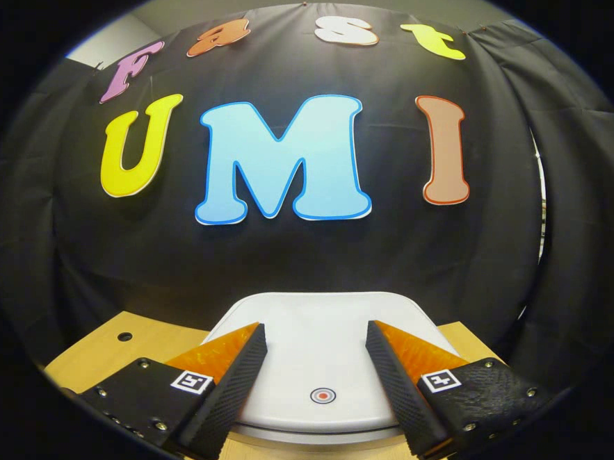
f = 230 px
Estimate how far from the lens point 288,108 is. Answer: ~39.0 cm
Guess how far point 286,233 is from the lens. Answer: ~42.3 cm
If I drew a straight line from point 170,115 to point 340,281, how long would it be? Answer: ~60.9 cm
What's the range from the camera to point 170,115? Answer: ~39.7 cm
What's the depth of point 320,166 in this frame? Answer: ~39.0 cm
What distance is point 340,281 from the camera at? Answer: ~45.4 cm
Where along the depth axis is point 214,112, counting from the camera? Answer: ~39.0 cm
How far is point 247,146 from me, looking through this camera? Answer: ~39.1 cm
